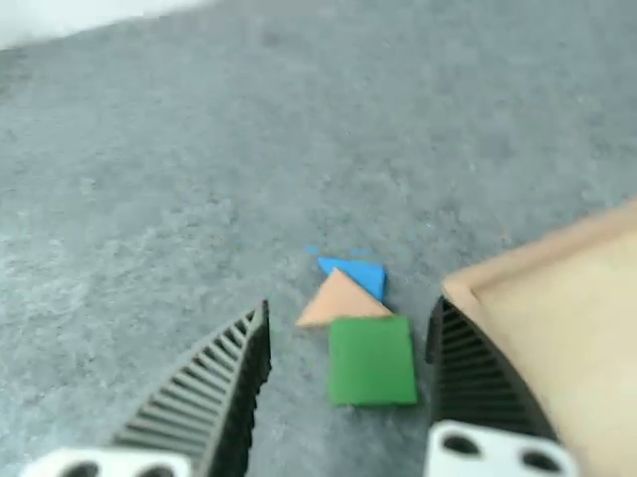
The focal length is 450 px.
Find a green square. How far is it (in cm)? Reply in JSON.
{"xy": [370, 348], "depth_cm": 17.6}
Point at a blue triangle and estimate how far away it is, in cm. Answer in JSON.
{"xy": [365, 273], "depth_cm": 19.9}
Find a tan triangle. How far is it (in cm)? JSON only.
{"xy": [339, 297], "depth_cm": 18.8}
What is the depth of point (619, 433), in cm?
15.8
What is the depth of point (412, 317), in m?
0.193
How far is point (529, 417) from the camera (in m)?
0.081
